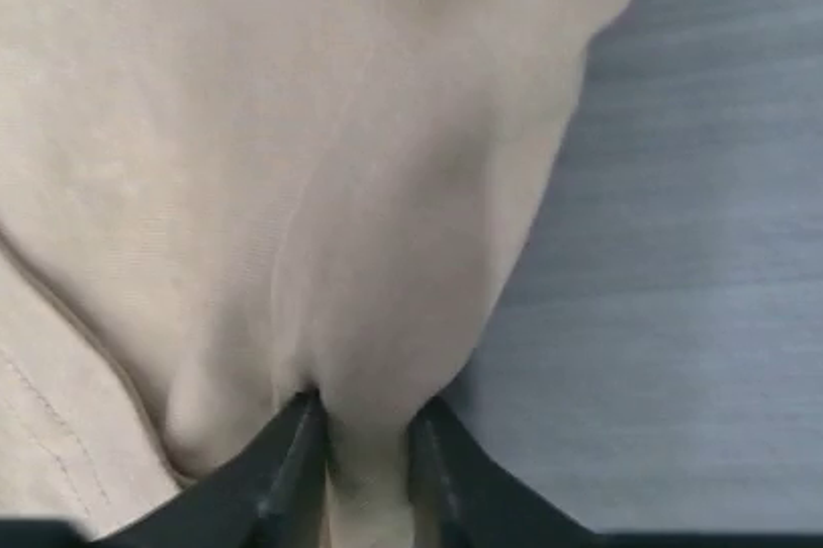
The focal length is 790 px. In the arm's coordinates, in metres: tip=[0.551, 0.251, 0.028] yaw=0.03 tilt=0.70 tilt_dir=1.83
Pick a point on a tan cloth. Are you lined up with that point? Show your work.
Tan cloth: at (140, 134)
Where the gripper would land, going straight down: (364, 410)
Error right in the image ≈ -0.040 m
Error up in the image ≈ 0.051 m
Image right, in the arm's axes = (cos(yaw), sin(yaw)) = (cos(0.03), sin(0.03)) = (1.000, 0.030)
Image up, in the arm's axes = (-sin(yaw), cos(yaw)) = (-0.030, 1.000)
Move = error right · image right + error up · image up = -0.040 · (1.000, 0.030) + 0.051 · (-0.030, 1.000) = (-0.042, 0.050) m
Goal = tip + move = (0.551, 0.251) + (-0.042, 0.050) = (0.509, 0.301) m
Distance to move = √((-0.042)² + 0.050²) = 0.065 m
Lined up (within 0.02 m)? 0.065 ≥ 0.02, so no
